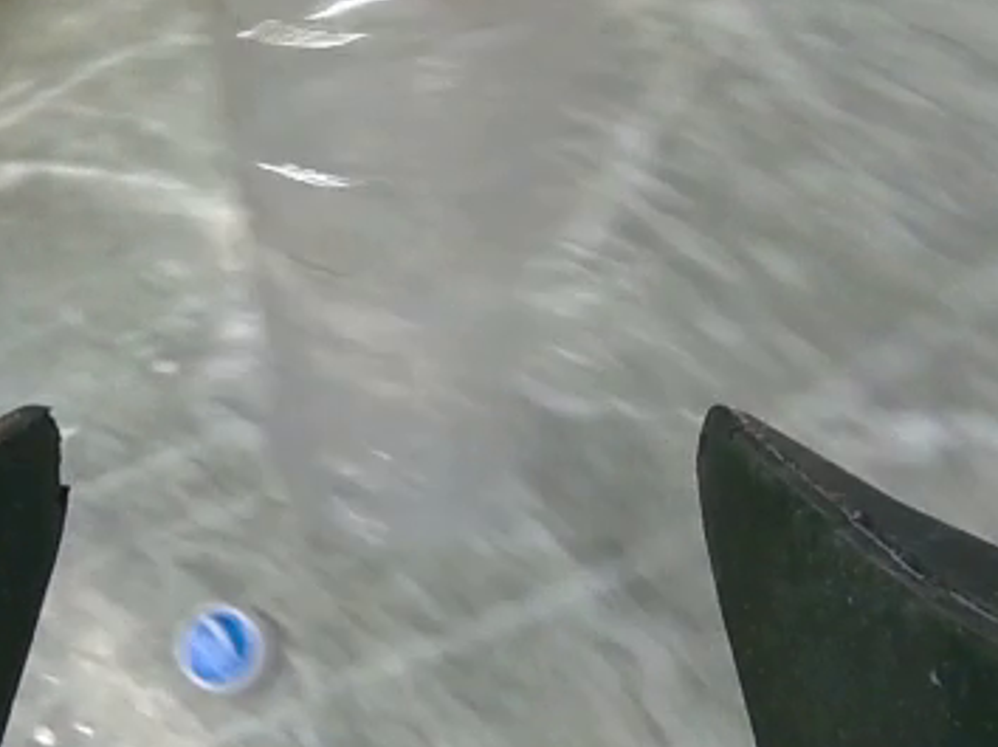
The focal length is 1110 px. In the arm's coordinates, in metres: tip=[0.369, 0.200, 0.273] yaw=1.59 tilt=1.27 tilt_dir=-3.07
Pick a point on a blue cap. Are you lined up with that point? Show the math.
Blue cap: pixel (221, 649)
Going straight down, the gripper lands at: (521, 630)
Error right in the picture ≈ -0.103 m
Error up in the picture ≈ -0.007 m
Picture right, in the arm's axes = (cos(yaw), sin(yaw)) = (cos(1.59), sin(1.59)) = (-0.019, 1.000)
Picture up, in the arm's axes = (-sin(yaw), cos(yaw)) = (-1.000, -0.019)
Move = error right * picture right + error up * picture up = -0.103 * (-0.019, 1.000) + (-0.007) * (-1.000, -0.019) = (0.009, -0.103) m
New position = tip + move = (0.369, 0.200) + (0.009, -0.103) = (0.378, 0.097) m
Distance to move = sqrt(0.009^2 + (-0.103)^2) = 0.103 m
Lined up (within 0.02 m)? 0.103 >= 0.02, so no
